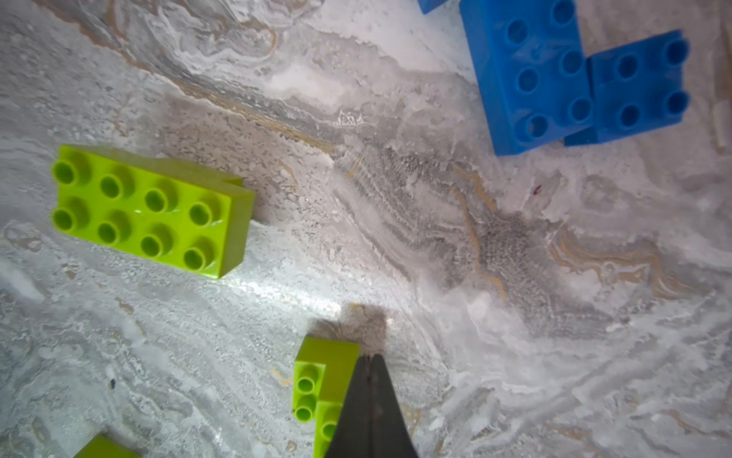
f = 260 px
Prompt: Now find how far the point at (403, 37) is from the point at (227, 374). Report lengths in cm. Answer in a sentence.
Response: The straight-line distance between the point at (227, 374) and the point at (403, 37) is 19.4 cm.

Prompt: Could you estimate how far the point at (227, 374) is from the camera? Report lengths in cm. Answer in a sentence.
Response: In camera coordinates, the point at (227, 374) has a depth of 15.4 cm.

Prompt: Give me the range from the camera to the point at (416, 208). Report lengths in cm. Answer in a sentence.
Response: In camera coordinates, the point at (416, 208) has a depth of 13.0 cm.

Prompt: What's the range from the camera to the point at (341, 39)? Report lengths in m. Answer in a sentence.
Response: The camera is separated from the point at (341, 39) by 0.115 m.

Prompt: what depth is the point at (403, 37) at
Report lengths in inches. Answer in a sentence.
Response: The camera is separated from the point at (403, 37) by 4.5 in.

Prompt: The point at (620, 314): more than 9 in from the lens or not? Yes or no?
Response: no

